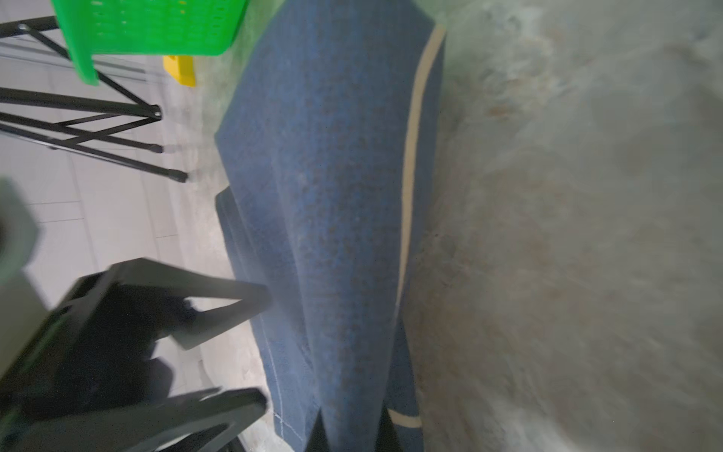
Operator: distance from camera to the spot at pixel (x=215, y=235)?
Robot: It's roughly 36.3 centimetres from the lens.
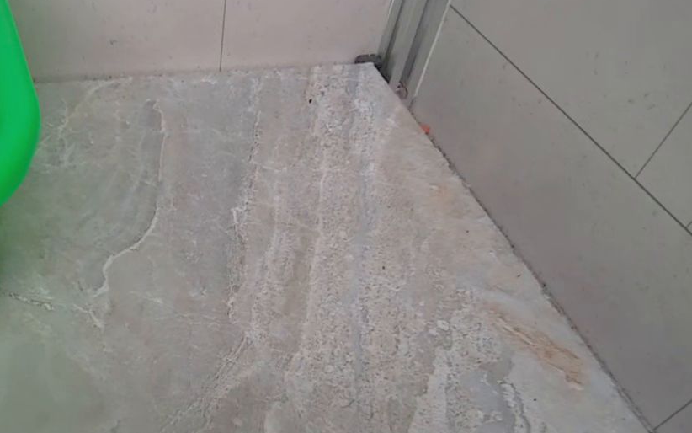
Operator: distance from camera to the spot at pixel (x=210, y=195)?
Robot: It's roughly 33.2 centimetres from the lens.
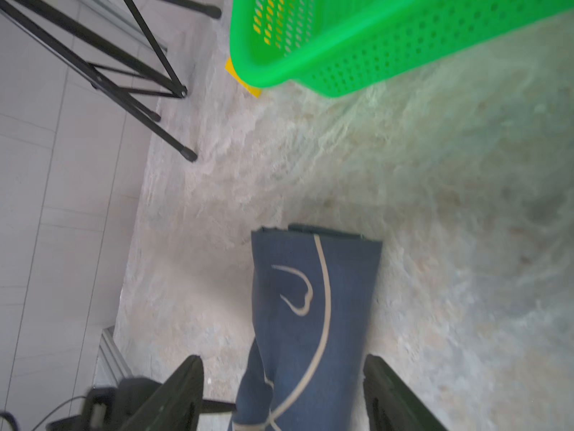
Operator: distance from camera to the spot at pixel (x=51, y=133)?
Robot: It's roughly 56.3 centimetres from the lens.
